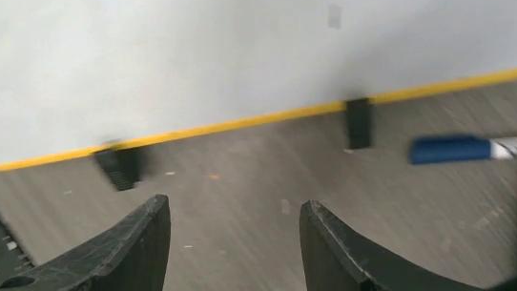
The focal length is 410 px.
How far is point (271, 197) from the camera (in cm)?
25.6
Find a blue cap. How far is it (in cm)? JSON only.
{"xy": [442, 149], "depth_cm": 22.3}
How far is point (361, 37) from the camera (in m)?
0.18
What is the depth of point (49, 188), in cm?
29.0
